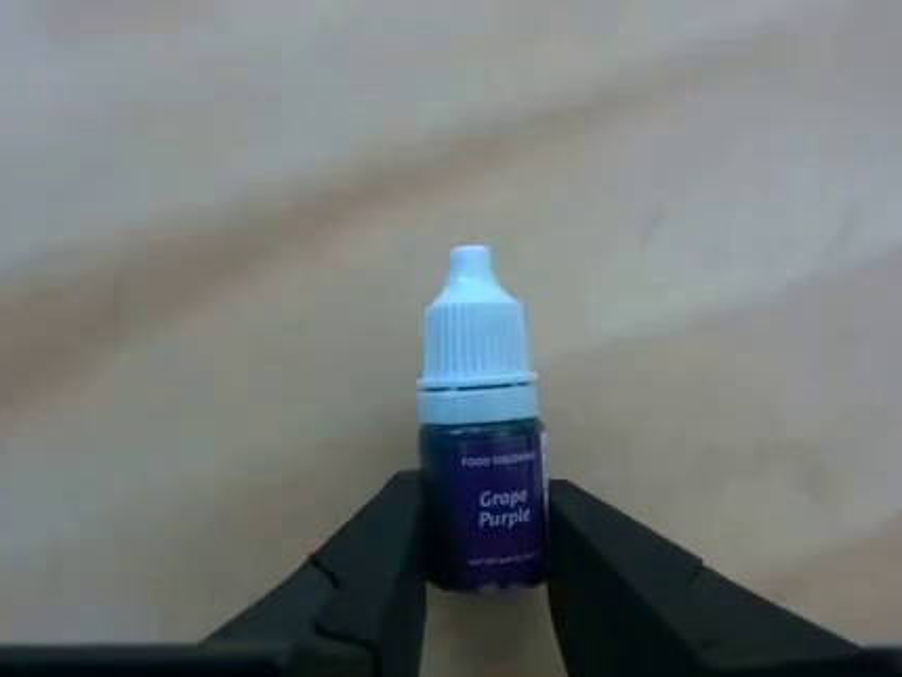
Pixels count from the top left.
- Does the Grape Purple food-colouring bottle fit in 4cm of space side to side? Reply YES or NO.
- YES
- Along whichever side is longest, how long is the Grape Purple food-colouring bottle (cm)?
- 5cm
